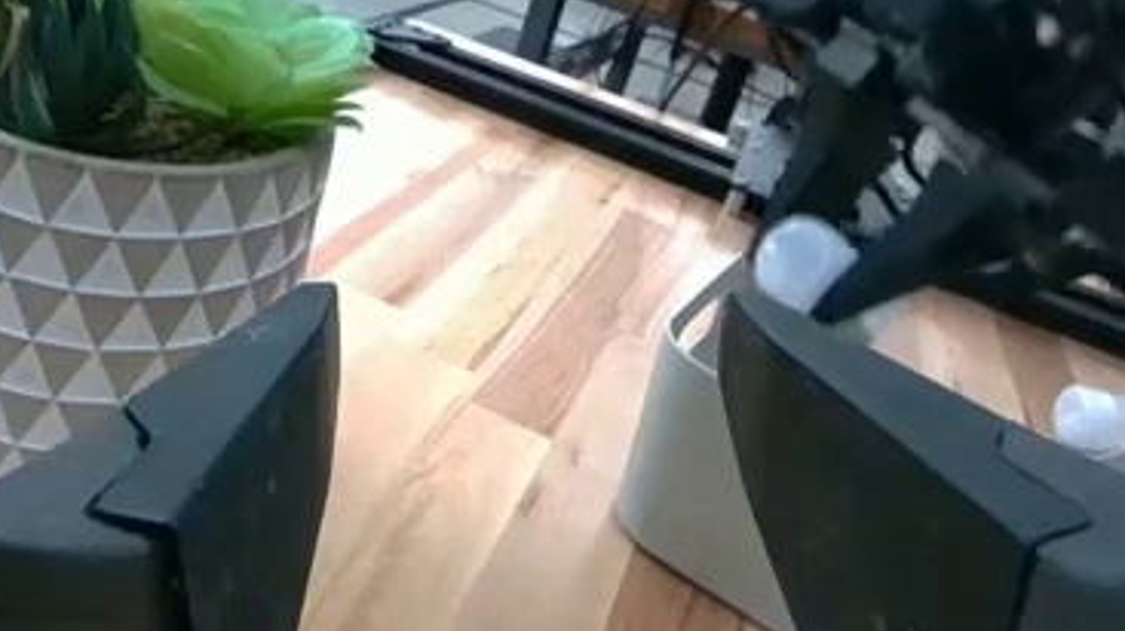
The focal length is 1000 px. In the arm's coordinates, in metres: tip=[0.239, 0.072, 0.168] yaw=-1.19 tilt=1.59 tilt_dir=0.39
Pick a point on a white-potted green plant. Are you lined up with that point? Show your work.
White-potted green plant: at (118, 90)
Going straight down, the gripper lands: below the picture
Offset right in the picture ≈ -0.094 m
Offset up in the picture ≈ 0.158 m
Picture right, in the arm's axes = (cos(yaw), sin(yaw)) = (cos(-1.19), sin(-1.19)) = (0.372, -0.928)
Picture up, in the arm's axes = (-sin(yaw), cos(yaw)) = (0.928, 0.372)
Move = offset right × picture right + offset up × picture up = -0.094 × (0.372, -0.928) + 0.158 × (0.928, 0.372) = (0.112, 0.146) m
Target = tip + move = (0.239, 0.072) + (0.112, 0.146) = (0.351, 0.218) m
Distance to move = √(0.112² + 0.146²) = 0.184 m
Lined up (within 0.02 m)? 0.184 ≥ 0.02, so no
